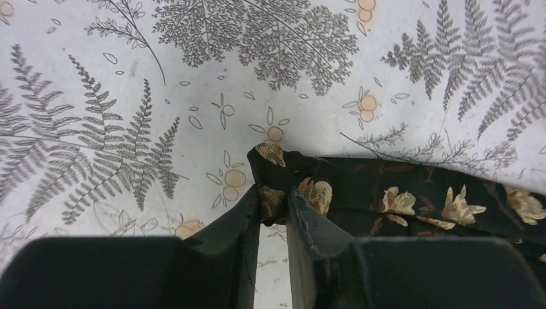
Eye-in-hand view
Where along the depth axis is the fern-print mat @ [193, 77], counting from the camera? -> 163 mm
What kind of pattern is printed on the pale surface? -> It has a botanical print with fern fronds, sprigs and small flowers.
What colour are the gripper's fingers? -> Black or very dark grey
What distance separates the fern-print mat @ [193, 77] from the spot at pixel [280, 256]? -> 123 mm
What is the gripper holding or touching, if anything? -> The gripper is at the end of a dark floral fabric item and appears to be gripping it.
